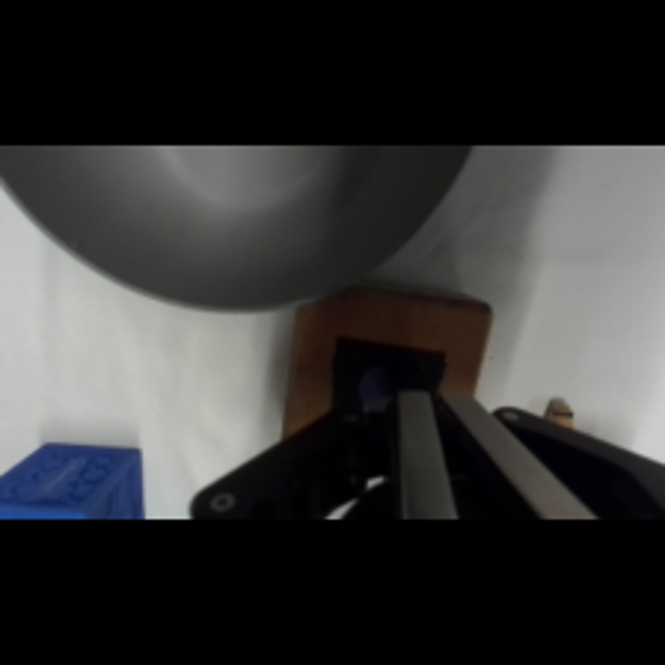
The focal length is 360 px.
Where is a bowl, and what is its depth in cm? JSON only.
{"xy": [238, 224], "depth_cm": 17.9}
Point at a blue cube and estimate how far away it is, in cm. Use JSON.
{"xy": [66, 482], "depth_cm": 18.6}
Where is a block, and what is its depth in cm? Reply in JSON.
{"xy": [390, 342], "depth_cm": 16.6}
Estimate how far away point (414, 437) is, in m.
0.094
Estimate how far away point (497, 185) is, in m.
0.186
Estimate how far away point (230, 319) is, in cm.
19.9
